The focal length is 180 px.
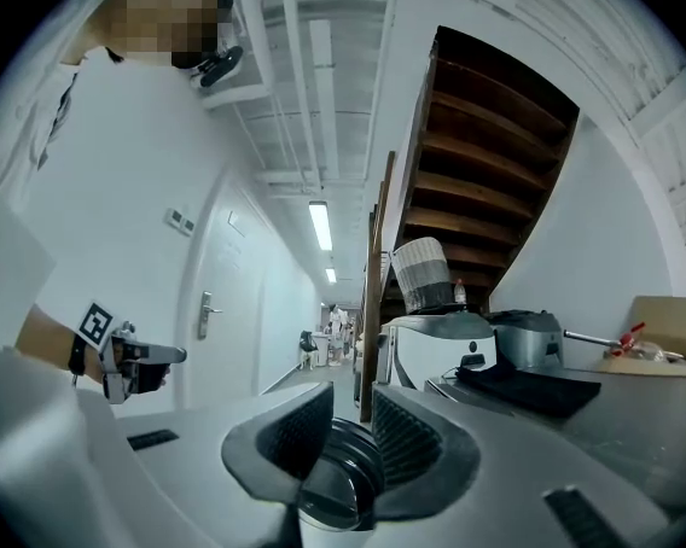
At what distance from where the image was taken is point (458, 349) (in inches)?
26.81

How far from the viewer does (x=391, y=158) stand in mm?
1381

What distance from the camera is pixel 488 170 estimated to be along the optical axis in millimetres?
1019

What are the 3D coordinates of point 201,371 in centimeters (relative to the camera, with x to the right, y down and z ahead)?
(-103.3, 66.9, 102.0)

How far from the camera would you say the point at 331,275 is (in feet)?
14.008

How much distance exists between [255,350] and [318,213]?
68.38 inches

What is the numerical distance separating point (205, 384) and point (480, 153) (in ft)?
8.433

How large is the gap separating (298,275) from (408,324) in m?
2.912

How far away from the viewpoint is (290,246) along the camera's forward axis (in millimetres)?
2954

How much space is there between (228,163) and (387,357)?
1872mm

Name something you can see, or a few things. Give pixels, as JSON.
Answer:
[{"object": "open door", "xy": [337, 487]}]

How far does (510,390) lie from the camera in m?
0.265

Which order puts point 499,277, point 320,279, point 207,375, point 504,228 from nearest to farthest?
point 207,375 < point 504,228 < point 499,277 < point 320,279

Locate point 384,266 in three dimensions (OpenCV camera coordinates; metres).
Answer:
(0.450, -0.088, 1.945)

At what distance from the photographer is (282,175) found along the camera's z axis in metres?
1.639

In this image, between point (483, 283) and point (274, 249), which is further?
point (274, 249)

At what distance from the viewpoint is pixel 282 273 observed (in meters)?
2.686

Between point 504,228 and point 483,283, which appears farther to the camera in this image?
point 483,283
